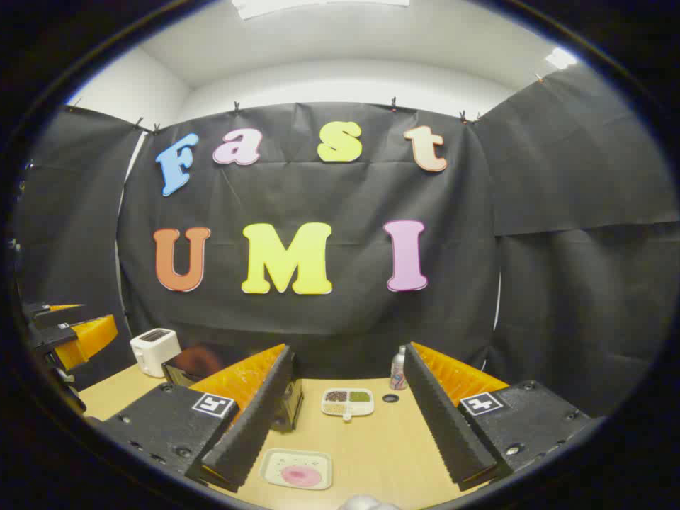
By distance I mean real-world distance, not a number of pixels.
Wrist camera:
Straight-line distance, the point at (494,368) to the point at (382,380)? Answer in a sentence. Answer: The point at (382,380) lies at a distance from the point at (494,368) of about 53.9 centimetres.
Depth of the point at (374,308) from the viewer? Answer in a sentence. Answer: The distance between the lens and the point at (374,308) is 82.6 centimetres.
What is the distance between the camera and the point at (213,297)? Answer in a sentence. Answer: Seen from the camera, the point at (213,297) lies at a depth of 79.2 centimetres.
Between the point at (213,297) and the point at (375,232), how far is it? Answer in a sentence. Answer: From the point at (375,232) to the point at (213,297) it is 71.4 centimetres.
